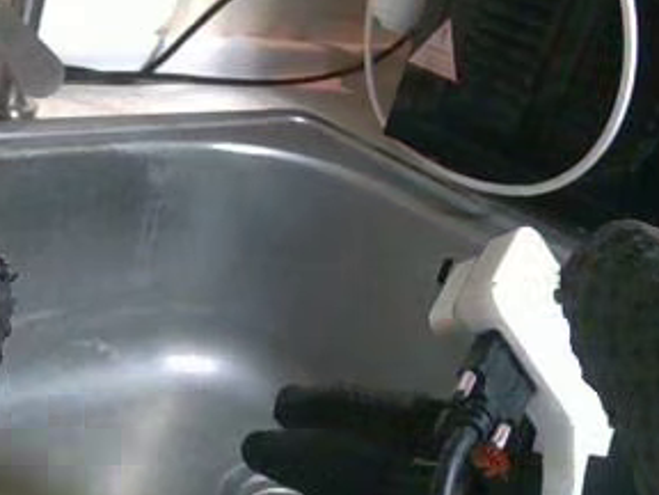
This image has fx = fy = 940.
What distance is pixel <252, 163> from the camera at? About 63.4 cm
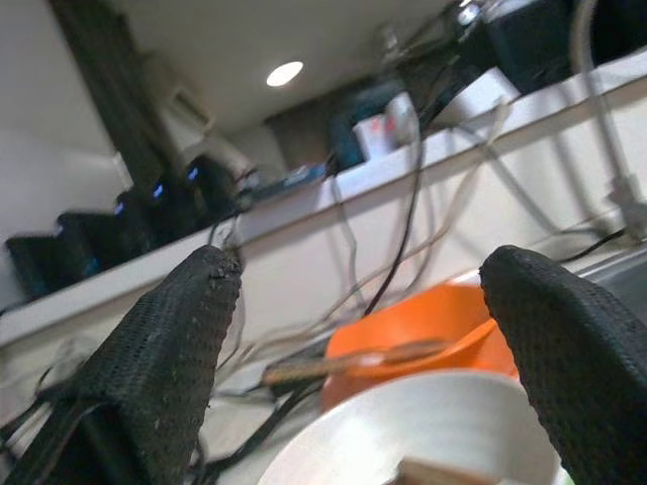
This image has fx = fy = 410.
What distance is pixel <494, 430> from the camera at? About 22.3 cm
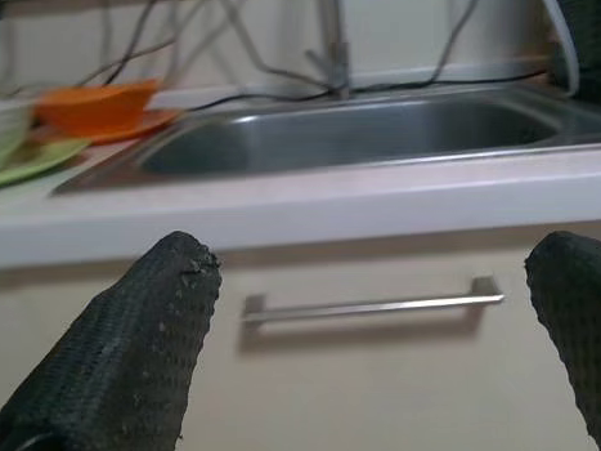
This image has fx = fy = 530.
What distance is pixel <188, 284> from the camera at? About 9.0 cm
